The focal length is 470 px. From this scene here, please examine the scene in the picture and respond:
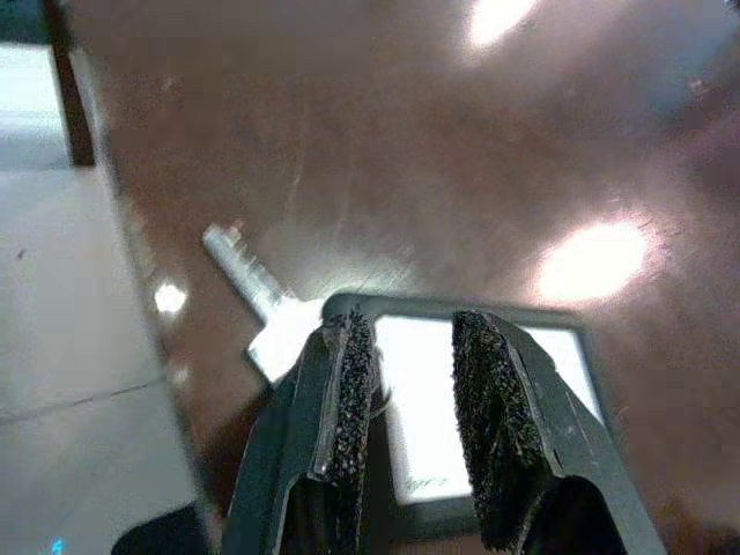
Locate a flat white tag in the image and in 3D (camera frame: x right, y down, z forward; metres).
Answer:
[423, 407], at (0.014, 0.035, 0.120)

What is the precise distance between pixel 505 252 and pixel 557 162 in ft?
0.279

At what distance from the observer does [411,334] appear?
0.132 m

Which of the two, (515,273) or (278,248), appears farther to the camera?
(515,273)

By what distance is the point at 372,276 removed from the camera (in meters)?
0.149

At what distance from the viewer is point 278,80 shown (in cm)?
18.6

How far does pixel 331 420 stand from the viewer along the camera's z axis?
72 millimetres

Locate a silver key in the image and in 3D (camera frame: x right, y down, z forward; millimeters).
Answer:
(250, 283), at (-34, 4, 131)

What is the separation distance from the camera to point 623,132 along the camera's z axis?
29.1 cm

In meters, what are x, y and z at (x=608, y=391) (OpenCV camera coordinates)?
(0.082, 0.042, 0.160)

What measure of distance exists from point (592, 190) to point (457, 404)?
178 mm

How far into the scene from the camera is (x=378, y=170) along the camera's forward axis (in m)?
0.179

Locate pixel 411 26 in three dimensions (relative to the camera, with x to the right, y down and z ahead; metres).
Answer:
(0.022, -0.134, 0.254)

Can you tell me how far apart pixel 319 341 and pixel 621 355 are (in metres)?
0.138

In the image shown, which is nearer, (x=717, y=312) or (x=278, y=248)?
(x=278, y=248)

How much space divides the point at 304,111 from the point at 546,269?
114 mm

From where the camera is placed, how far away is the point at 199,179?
14.6cm

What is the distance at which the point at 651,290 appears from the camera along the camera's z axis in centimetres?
20.9

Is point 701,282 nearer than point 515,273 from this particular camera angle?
No
